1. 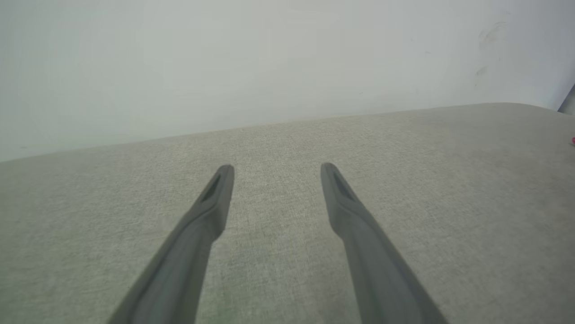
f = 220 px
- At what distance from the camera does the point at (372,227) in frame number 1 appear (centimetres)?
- approx. 7.0cm
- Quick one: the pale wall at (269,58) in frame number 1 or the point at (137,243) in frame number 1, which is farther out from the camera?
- the pale wall at (269,58) in frame number 1
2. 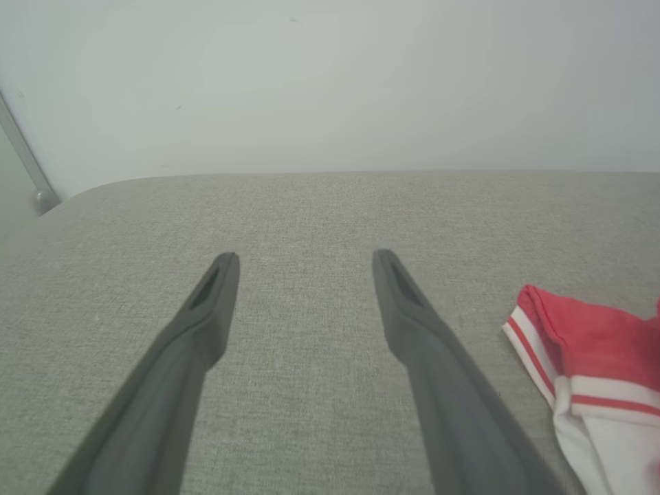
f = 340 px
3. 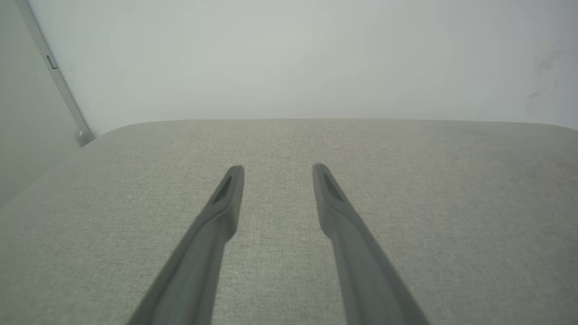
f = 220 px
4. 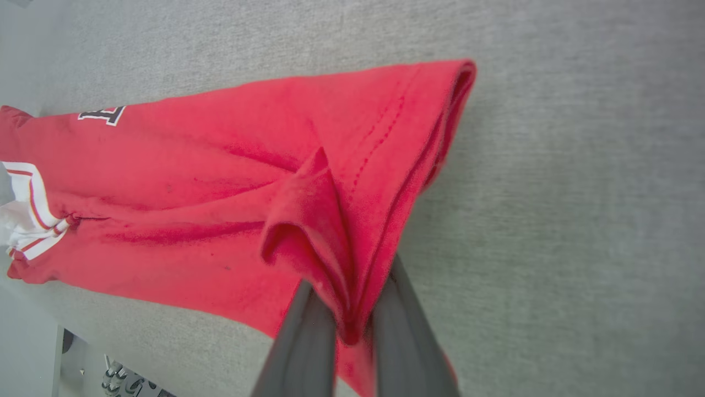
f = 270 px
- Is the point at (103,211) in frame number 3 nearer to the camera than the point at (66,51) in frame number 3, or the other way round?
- the point at (103,211) in frame number 3
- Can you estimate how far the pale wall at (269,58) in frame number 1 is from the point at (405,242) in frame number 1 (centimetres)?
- approx. 41.6cm
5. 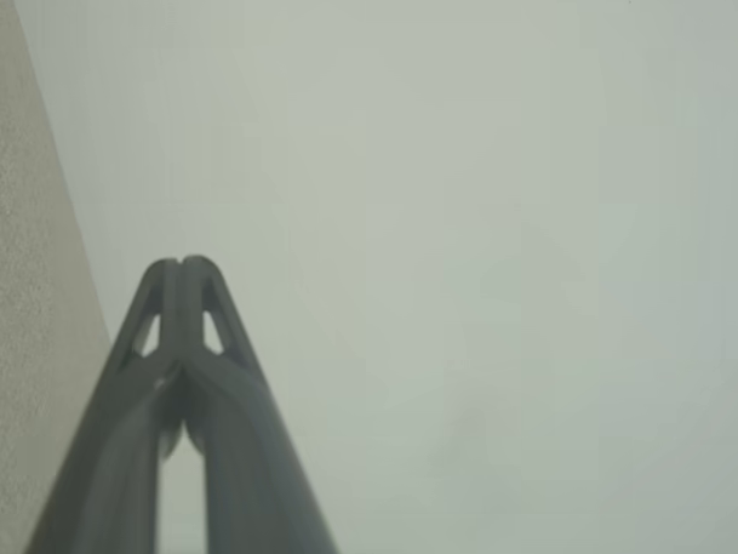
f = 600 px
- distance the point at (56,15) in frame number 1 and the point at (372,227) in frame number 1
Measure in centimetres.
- approx. 55.5cm
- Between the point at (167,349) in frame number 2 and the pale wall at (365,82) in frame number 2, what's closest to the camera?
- the point at (167,349) in frame number 2
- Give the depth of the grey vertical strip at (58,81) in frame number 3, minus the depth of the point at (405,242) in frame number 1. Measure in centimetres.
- 47.2cm
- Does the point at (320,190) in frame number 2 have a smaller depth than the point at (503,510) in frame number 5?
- yes
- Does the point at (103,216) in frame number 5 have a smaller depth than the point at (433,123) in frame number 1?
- no
